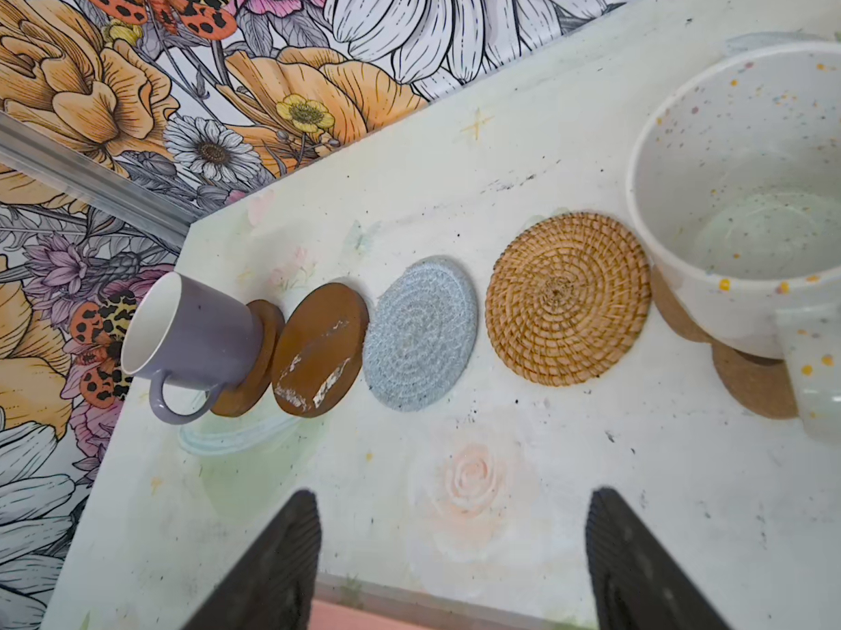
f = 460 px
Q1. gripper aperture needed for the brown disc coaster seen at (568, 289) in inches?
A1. 4.1

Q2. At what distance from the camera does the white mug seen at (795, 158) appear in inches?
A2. 8.1

